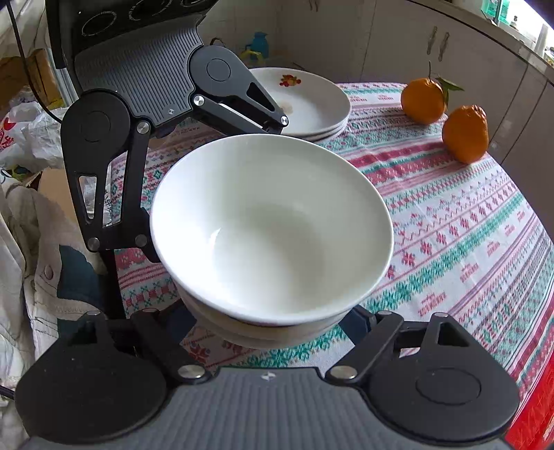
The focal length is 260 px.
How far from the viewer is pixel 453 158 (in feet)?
1.011

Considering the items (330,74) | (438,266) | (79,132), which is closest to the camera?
(79,132)

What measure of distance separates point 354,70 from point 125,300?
1449 millimetres

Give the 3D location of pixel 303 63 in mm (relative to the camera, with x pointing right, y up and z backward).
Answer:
(234, 1188, -1454)

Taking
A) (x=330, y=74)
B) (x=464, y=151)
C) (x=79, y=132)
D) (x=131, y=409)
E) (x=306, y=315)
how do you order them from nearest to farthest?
(x=131, y=409), (x=306, y=315), (x=79, y=132), (x=464, y=151), (x=330, y=74)

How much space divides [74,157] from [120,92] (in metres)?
0.043

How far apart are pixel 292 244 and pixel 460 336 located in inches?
3.87

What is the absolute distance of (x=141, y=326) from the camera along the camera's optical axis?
0.079 m

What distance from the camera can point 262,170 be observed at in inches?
5.60

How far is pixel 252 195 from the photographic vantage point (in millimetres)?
147

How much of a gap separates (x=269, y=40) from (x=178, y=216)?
1946 millimetres

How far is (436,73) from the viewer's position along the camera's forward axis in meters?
0.719

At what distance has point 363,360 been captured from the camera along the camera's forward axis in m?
0.061

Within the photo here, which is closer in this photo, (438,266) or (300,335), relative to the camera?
(300,335)

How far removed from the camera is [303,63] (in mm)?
1447

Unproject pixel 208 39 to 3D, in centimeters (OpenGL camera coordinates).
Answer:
(-39.8, 130.6, -129.2)

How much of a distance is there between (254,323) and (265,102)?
15.2 centimetres

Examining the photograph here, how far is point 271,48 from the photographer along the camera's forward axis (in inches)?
58.39

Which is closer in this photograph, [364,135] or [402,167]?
[402,167]

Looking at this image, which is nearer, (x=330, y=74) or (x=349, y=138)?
(x=349, y=138)

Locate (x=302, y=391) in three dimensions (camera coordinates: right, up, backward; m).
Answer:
(0.007, -0.034, -0.050)

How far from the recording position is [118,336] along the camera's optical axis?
0.084 m

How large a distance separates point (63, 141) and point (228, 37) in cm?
180.5
